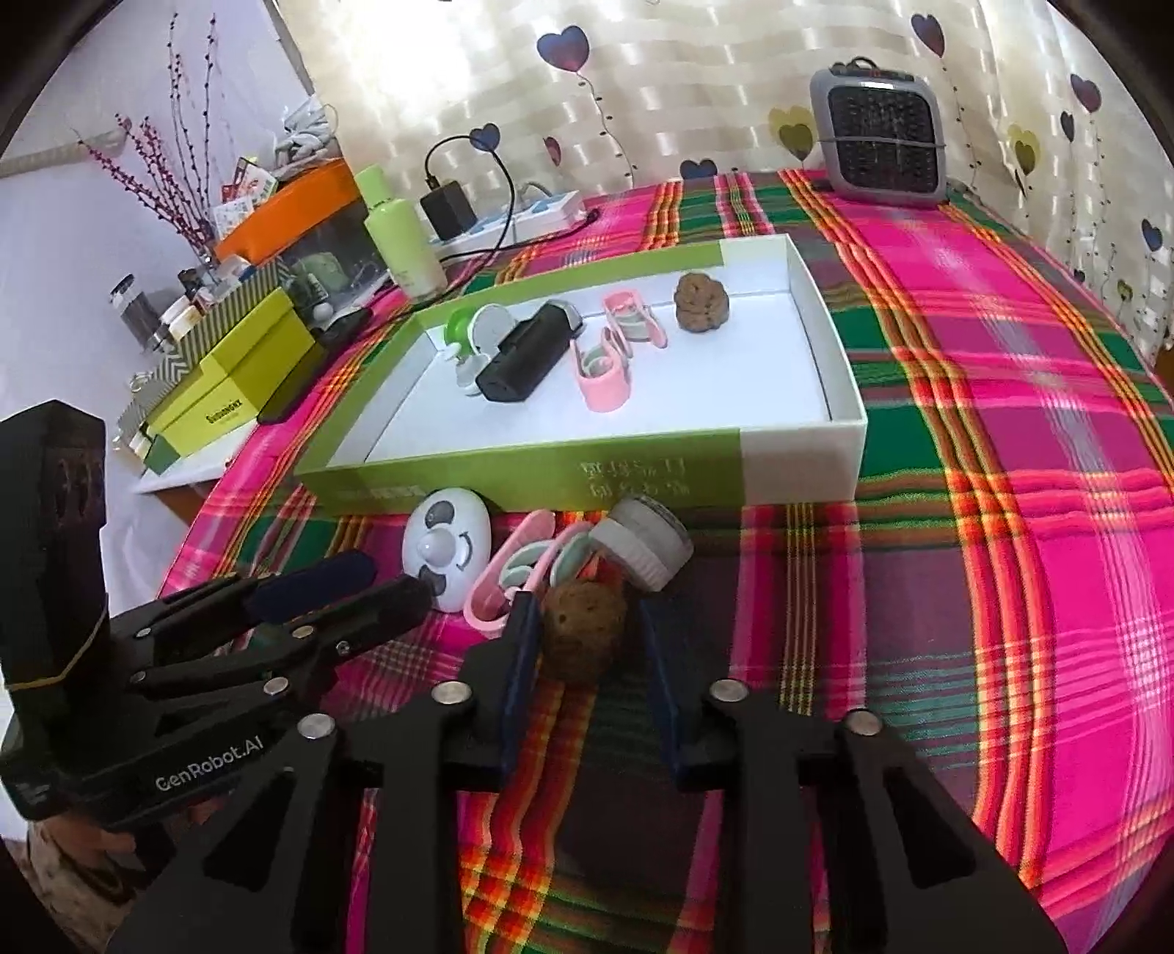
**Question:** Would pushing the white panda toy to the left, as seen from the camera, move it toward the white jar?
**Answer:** no

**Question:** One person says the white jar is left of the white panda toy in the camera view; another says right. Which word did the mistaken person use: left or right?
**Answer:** left

